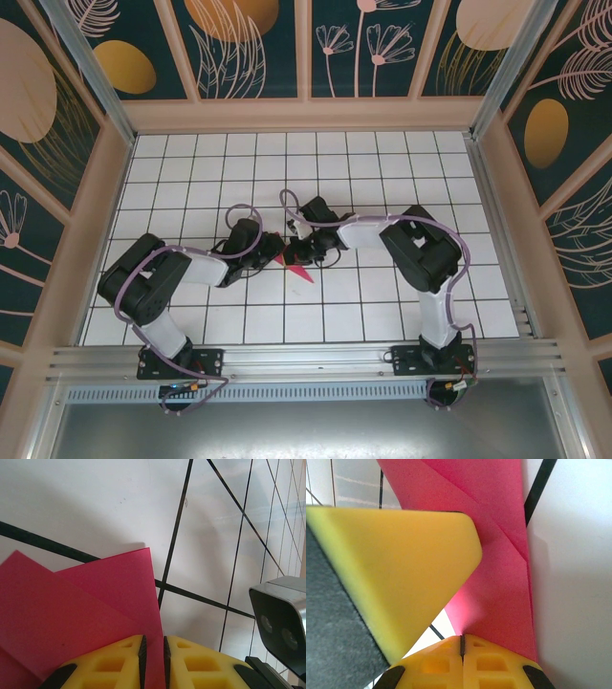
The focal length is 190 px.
**What's the distance from the claw tips to the paper plane located at (86, 607)? Roughly is fine.**
About 4 cm

